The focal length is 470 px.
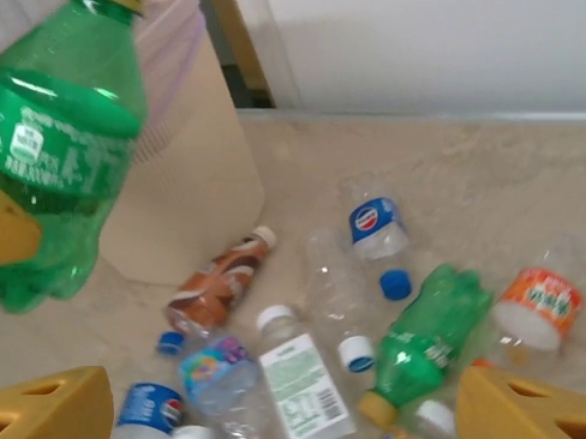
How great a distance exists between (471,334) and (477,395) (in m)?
0.362

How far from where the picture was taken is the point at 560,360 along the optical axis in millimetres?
409

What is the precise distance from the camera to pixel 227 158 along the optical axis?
56.8cm

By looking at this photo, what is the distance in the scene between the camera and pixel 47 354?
60.1 centimetres

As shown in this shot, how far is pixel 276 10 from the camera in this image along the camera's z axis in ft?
2.643

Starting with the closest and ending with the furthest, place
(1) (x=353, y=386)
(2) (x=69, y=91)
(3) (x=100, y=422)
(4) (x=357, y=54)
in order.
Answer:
(3) (x=100, y=422) → (2) (x=69, y=91) → (1) (x=353, y=386) → (4) (x=357, y=54)

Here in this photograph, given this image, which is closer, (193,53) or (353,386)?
(353,386)

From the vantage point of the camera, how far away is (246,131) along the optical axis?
2.765 ft

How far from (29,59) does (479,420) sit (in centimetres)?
19.3

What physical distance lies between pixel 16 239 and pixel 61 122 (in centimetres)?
5.0

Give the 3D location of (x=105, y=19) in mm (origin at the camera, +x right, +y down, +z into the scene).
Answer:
(-75, -80, 185)

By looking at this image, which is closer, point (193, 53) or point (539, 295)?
point (539, 295)

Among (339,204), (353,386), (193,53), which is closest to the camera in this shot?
(353,386)

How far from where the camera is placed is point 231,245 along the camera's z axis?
593 mm

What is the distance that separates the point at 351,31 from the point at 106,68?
2.145 feet

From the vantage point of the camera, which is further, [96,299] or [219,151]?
[96,299]

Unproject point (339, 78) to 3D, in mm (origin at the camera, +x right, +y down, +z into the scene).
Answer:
(82, -252, 845)

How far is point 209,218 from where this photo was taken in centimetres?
55.1

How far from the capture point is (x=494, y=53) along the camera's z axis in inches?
26.92

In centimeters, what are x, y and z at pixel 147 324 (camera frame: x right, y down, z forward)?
(-18.2, 13.1, 58.4)

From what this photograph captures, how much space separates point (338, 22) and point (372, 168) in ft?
0.891

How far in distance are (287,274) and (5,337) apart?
0.417 meters

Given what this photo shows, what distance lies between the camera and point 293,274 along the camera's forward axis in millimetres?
570
